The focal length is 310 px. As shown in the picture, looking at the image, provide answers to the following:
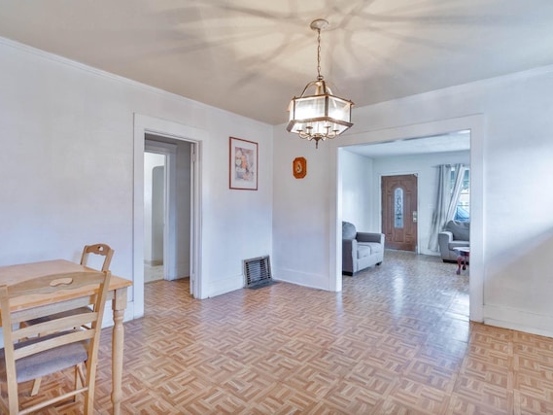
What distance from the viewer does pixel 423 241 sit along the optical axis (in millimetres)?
8069

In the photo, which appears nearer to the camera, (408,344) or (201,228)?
(408,344)

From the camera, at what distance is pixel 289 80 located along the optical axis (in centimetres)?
329

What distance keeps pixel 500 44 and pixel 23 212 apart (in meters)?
4.22

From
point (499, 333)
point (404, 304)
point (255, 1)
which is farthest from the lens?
point (404, 304)

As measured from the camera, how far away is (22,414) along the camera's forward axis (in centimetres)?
147

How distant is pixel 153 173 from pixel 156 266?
198 cm

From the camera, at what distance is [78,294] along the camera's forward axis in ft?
5.40

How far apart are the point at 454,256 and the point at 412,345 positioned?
15.0 ft

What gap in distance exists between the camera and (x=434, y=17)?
220 centimetres

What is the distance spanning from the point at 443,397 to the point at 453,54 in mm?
2737

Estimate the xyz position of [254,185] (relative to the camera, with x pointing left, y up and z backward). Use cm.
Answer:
(36, 35, -488)

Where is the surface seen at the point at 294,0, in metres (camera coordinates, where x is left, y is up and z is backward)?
(-0.12, 1.33, -1.99)

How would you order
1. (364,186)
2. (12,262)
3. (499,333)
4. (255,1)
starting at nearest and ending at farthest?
(255,1) < (12,262) < (499,333) < (364,186)

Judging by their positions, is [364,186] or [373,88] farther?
[364,186]

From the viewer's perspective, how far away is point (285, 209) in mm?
5070

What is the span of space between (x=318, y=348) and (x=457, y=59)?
114 inches

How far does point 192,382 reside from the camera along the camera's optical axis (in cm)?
220

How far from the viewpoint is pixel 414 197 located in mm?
8340

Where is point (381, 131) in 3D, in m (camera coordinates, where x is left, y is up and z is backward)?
(-1.36, 0.99, -4.07)

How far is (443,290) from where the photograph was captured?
466 centimetres

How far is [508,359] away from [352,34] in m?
2.90

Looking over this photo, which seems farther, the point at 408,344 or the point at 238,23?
the point at 408,344
